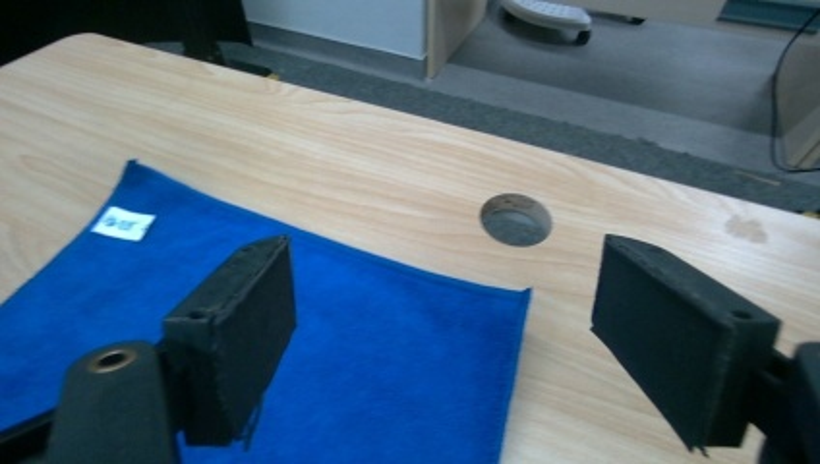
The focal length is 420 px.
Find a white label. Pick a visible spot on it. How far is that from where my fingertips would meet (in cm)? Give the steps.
Where the fingertips would meet: pixel (442, 256), depth ~ 11.2 cm
White label: pixel (124, 225), depth ~ 28.6 cm
Ahead = object depth - fingertip depth = 28.6 - 11.2 = 17.4 cm
Right of the fingertips ~ -20.3 cm
Down from the fingertips ~ -1.1 cm
Distance = sqrt(ahead**2 + right**2 + down**2) = sqrt(17.4**2 + (-20.3)**2 + (-1.1)**2) = 26.8 cm
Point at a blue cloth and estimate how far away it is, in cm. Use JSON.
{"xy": [391, 389], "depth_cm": 21.6}
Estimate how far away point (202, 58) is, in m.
1.481
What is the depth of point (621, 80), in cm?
147.5
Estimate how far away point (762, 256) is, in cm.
27.0
